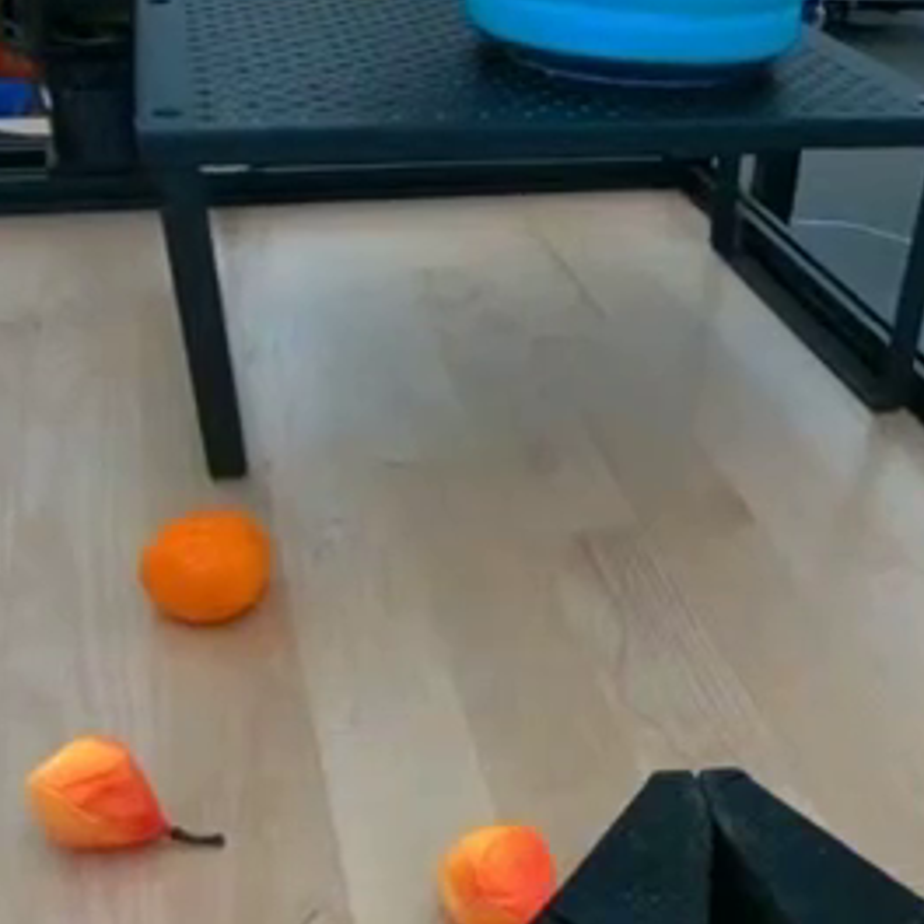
Prompt: For a two-finger grasp, how wide is the small orange-yellow fruit at (208, 558)?
Response: 0.041 metres.

Prompt: How far does the small orange-yellow fruit at (208, 558) lie from the point of view of this shot?
Response: 0.377 metres.

